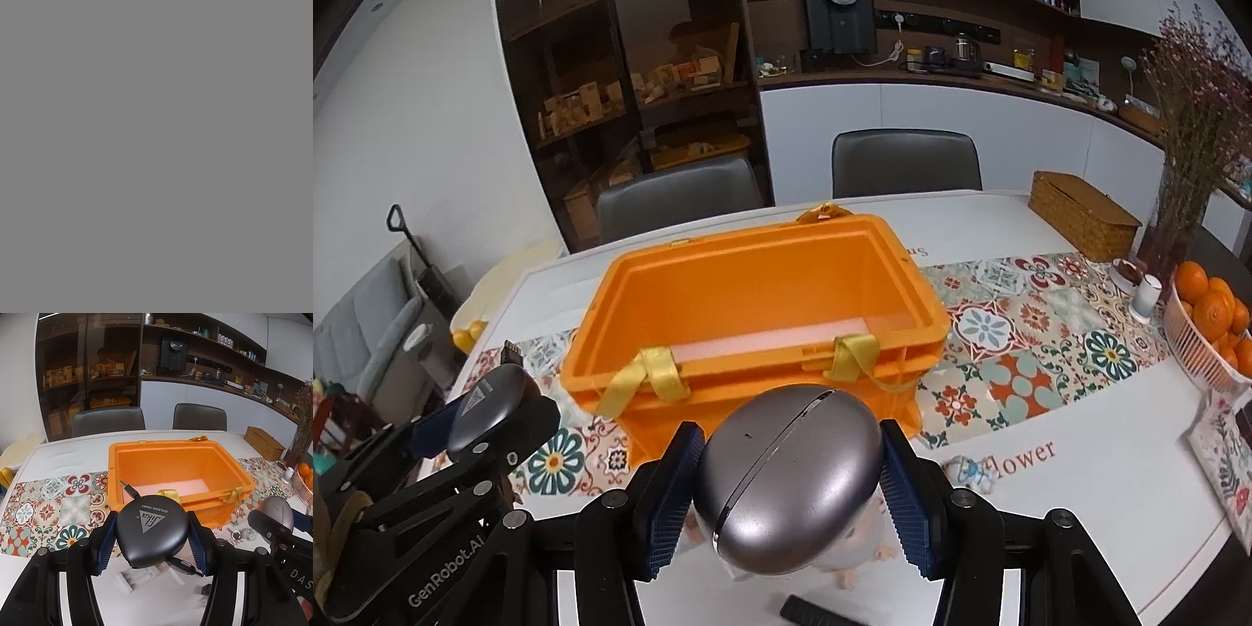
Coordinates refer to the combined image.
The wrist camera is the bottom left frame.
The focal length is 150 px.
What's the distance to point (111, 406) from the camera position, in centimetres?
115.3 cm
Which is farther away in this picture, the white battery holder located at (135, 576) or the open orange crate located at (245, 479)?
The open orange crate
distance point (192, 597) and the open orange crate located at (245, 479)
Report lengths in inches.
10.9 in
